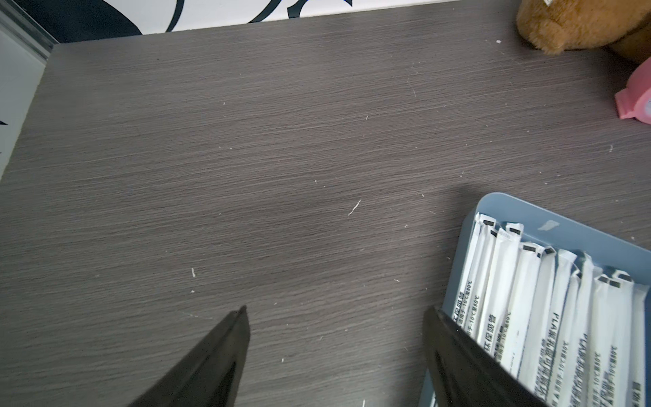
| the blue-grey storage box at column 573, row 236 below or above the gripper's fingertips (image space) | Above. |
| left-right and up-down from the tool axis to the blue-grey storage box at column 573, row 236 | 24.3 centimeters right; 4.7 centimeters down. |
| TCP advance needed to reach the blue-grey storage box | 12.3 centimeters. |
